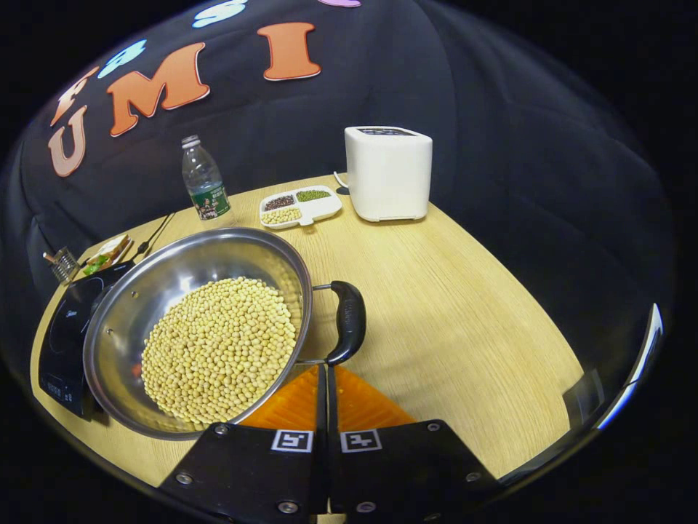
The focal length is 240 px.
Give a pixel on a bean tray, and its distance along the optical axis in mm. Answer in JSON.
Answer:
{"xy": [301, 206], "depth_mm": 425}

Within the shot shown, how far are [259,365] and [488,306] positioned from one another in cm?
24.9

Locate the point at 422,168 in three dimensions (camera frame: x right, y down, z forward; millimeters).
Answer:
(115, -159, 314)

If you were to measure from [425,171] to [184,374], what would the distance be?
1.410 ft

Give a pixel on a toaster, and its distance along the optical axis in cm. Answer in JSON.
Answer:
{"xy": [388, 173], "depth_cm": 31.8}

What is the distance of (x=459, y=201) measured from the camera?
734mm

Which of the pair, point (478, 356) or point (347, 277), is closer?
point (478, 356)

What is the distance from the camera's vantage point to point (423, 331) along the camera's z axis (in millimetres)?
210

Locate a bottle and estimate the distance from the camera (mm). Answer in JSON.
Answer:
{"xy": [203, 178], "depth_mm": 288}

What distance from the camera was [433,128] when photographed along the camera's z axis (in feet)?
1.935

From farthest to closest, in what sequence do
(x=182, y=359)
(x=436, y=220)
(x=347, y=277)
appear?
(x=436, y=220) > (x=347, y=277) > (x=182, y=359)

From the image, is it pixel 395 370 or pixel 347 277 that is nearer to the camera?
pixel 395 370

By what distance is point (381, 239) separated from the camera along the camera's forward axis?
346 mm

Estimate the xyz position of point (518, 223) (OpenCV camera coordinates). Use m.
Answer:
(0.545, -0.141, 0.583)

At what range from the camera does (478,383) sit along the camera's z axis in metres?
0.156

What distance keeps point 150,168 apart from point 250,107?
372 mm

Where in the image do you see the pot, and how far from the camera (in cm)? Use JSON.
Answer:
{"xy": [199, 327], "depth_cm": 21.0}

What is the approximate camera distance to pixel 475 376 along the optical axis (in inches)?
6.37

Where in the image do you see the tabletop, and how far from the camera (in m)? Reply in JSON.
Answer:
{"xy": [461, 306], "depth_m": 0.231}

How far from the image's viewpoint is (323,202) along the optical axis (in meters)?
0.433

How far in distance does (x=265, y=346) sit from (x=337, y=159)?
25.44 inches

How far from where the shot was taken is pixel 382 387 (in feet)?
0.544

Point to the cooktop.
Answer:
[68,335]
